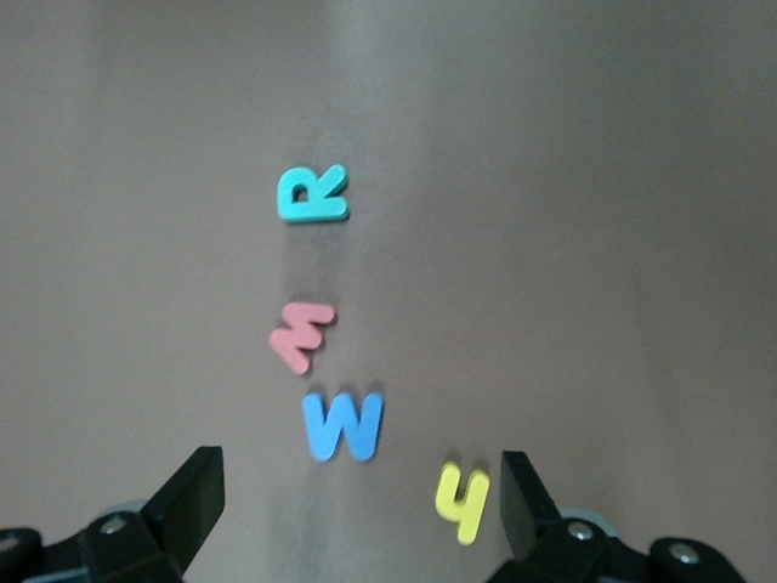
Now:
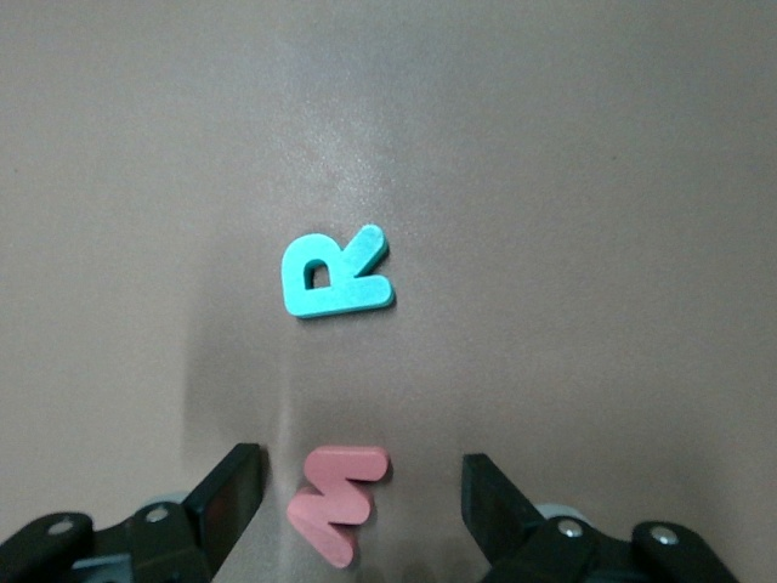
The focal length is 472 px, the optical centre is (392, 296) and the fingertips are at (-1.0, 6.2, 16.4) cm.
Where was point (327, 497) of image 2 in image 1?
[295, 332]
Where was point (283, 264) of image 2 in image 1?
[279, 185]
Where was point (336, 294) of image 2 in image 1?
[311, 207]
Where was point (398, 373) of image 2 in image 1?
[348, 262]
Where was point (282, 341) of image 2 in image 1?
[274, 235]
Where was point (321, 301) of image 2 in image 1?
[301, 210]
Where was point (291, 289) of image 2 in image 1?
[283, 202]
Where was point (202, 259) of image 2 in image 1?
[223, 179]
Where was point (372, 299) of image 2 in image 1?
[333, 212]
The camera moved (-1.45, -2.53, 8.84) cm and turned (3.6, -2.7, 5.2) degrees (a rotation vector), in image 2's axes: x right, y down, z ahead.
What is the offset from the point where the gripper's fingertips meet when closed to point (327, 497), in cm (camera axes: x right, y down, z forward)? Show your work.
Match in image 1: (295, 332)
Lens distortion: small
Corrected for the turn = (295, 332) rotated by (-3.6, 2.7, -5.2) degrees = (322, 369)
Parallax in y = 369 - 497 = -128 px
Pixels from centre = 369 - 296 = 73 px
Depth = (focal length * move down - pixels from centre * move ahead) / parallax = (472 * (-2.53) - 73 * 8.84) / (-128) = (-1194.16 - 645.32) / (-128) = -1839.48 / (-128) = 14.4 cm
Right of the camera = (x - centre x) * depth / focal length = (327 - 392) * 14.4 / 472 = -2.0 cm
Down from the camera = (y - centre y) * depth / focal length = (497 - 296) * 14.4 / 472 = 6.1 cm
Offset = (right, down, depth) - fingertips = (-2.0, 6.1, 14.4) - (-1.0, 6.2, 16.4) = (-1.0, -0.1, -2.0) cm
Between the fingers? yes
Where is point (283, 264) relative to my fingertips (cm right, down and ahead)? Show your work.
Match in image 1: (279, 185)
Lens distortion: small
Corrected for the turn = (279, 185) rotated by (-3.6, 2.7, -5.2) degrees = (295, 226)
Parallax in y = 226 - 264 = -38 px
Pixels from centre = 226 - 296 = -70 px
Depth = (focal length * move down - pixels from centre * move ahead) / parallax = (472 * (-2.53) - (-70) * 8.84) / (-38) = (-1194.16 - (-618.8)) / (-38) = -575.36 / (-38) = 15.1 cm
Right of the camera = (x - centre x) * depth / focal length = (283 - 392) * 15.1 / 472 = -3.5 cm
Down from the camera = (y - centre y) * depth / focal length = (264 - 296) * 15.1 / 472 = -1.0 cm
Offset = (right, down, depth) - fingertips = (-3.5, -1.0, 15.1) - (-1.0, 6.2, 16.4) = (-2.5, -7.2, -1.3) cm
Between the fingers? no
